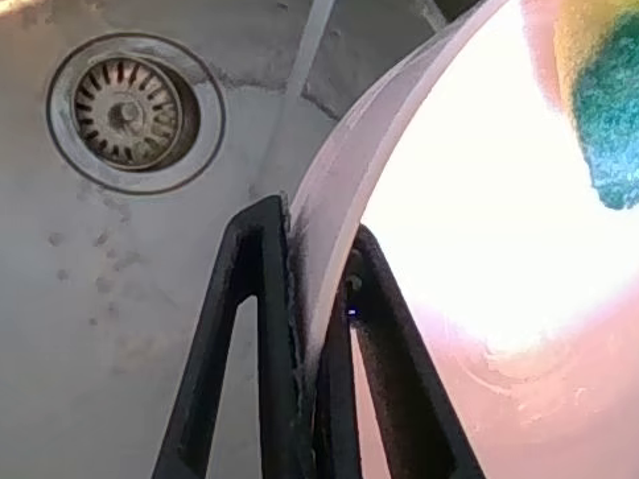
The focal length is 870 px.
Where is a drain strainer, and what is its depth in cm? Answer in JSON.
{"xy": [135, 116], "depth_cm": 56.2}
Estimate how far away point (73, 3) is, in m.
0.550
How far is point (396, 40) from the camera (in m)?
0.580
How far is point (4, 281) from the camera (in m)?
0.511
